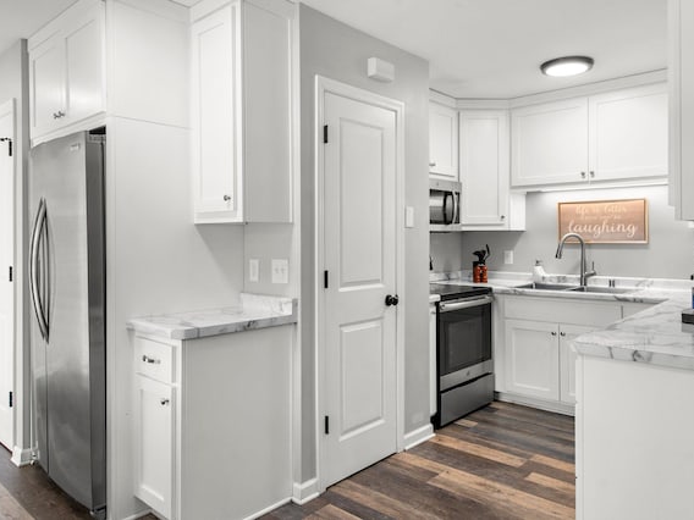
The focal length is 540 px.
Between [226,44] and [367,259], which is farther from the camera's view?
[367,259]

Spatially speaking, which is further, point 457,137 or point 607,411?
point 457,137

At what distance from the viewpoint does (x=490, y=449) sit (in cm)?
329

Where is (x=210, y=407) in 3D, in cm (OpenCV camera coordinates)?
(-60, 65, 236)

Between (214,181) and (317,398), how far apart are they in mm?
1199

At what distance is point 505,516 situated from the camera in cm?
249

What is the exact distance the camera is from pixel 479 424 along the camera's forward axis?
3.75 meters

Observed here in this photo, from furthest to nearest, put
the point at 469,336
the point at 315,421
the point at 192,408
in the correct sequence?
the point at 469,336, the point at 315,421, the point at 192,408

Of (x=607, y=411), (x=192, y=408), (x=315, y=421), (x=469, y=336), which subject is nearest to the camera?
(x=607, y=411)

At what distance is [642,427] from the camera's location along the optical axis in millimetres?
1634

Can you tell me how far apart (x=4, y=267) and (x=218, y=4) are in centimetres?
217

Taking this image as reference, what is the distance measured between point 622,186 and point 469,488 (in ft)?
8.39

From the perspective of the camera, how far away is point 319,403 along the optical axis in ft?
9.00

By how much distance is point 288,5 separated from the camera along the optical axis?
263cm

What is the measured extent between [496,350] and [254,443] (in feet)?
7.70

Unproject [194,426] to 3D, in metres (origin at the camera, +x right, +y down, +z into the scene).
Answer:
(-0.65, 0.71, 2.30)

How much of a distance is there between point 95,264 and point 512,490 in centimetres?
232

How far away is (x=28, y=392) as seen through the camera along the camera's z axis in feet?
10.3

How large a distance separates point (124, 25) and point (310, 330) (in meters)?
1.70

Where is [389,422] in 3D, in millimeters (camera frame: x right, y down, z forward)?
(250, 968, 3196)

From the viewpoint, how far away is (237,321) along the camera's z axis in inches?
96.5

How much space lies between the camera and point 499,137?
4448mm

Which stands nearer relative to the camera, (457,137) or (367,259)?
(367,259)
